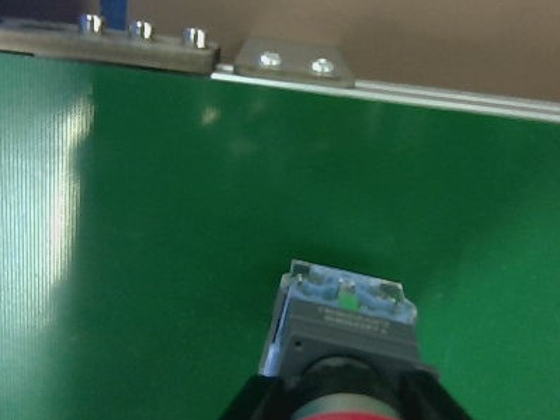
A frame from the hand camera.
What distance is there between the point at 204,294 and the point at 524,294?
A) 20.4 cm
B) 9.5 cm
B)
What distance is the point at 532,148 from the camera at?
A) 10.5 cm
B) 17.8 cm
B)
What depth would a depth sensor at the camera report for the point at 522,181?
A) 33.5 cm
B) 18.1 cm
B)
The point at 198,291 is how far from the camera?
A) 167.4 cm
B) 19.6 cm
C) 40.1 cm
D) 81.9 cm
B)
How far is the point at 204,294 from me, looking through this camera?
A) 83.0 cm
B) 170.7 cm
C) 40.4 cm
D) 19.6 cm
D)
